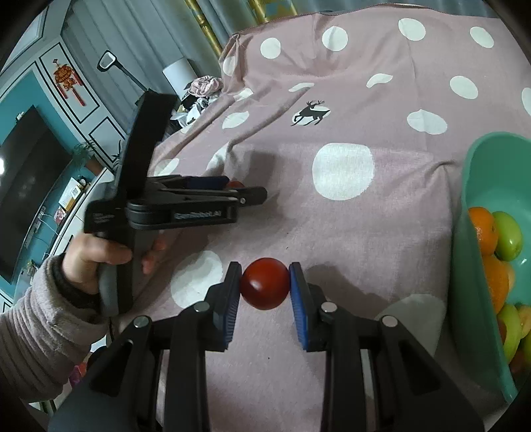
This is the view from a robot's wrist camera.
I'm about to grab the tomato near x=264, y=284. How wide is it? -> 28 millimetres
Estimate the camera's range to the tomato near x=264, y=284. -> 105 millimetres
